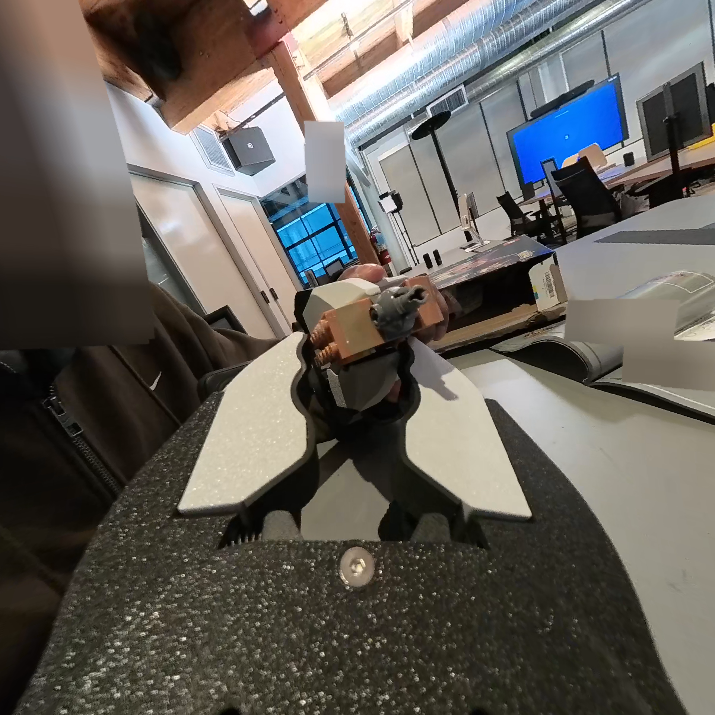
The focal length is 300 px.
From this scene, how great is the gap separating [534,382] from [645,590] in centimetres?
18.7

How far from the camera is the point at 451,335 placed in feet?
1.604

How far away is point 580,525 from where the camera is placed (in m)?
0.061

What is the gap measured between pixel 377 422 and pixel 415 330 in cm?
25.3

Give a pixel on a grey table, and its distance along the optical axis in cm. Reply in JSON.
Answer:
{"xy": [633, 484], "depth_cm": 16.7}

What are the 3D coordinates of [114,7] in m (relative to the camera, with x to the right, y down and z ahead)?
(-1.841, -2.658, 2.276)

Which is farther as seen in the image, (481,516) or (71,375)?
(71,375)

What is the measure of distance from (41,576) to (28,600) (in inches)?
0.46

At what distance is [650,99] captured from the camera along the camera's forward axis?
1491 mm

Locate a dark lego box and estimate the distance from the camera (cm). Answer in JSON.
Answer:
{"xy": [492, 271], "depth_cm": 44.3}

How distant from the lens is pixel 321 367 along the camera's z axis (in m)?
0.215

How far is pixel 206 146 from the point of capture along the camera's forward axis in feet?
11.444

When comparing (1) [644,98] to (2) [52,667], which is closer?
(2) [52,667]

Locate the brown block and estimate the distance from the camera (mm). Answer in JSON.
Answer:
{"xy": [352, 336], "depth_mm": 99}

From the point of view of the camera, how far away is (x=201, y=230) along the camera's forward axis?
2.975 m

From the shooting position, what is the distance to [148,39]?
253.7 centimetres

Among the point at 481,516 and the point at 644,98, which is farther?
the point at 644,98

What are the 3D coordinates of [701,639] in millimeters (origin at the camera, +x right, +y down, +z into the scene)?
(125, 103, 109)

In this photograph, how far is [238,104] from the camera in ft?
12.272

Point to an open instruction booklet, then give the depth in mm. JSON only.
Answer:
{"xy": [572, 367], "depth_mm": 283}

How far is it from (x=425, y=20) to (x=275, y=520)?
5.960 metres
